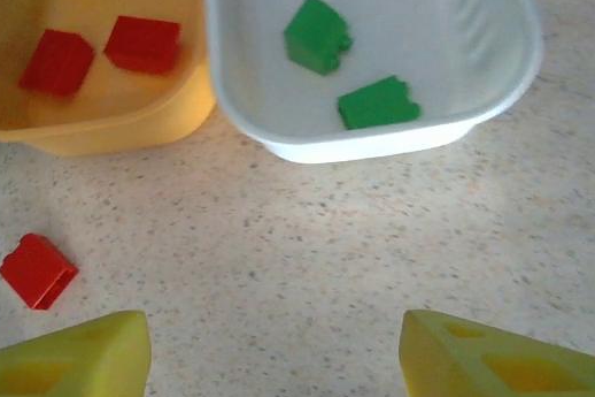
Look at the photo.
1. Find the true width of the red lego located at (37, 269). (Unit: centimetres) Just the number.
4.0
